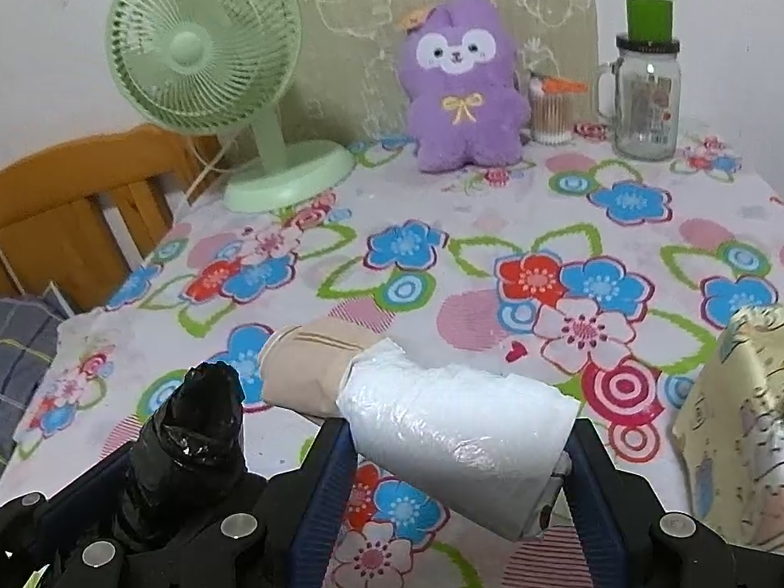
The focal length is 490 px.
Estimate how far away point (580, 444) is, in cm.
10.4
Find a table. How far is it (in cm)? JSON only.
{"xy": [621, 208], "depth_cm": 44.1}
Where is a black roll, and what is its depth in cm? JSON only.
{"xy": [191, 439], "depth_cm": 10.4}
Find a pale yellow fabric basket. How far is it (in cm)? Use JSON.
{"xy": [741, 391], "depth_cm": 15.9}
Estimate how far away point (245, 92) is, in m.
0.419
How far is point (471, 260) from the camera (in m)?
0.402
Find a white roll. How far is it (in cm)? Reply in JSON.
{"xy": [462, 423], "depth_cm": 10.8}
